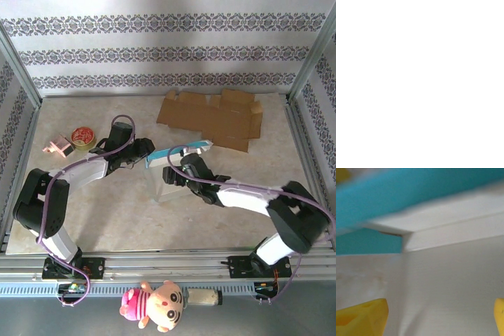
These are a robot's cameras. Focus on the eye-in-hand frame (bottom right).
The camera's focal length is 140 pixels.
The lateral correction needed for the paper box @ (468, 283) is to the right.
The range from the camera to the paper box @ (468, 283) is 164 mm.
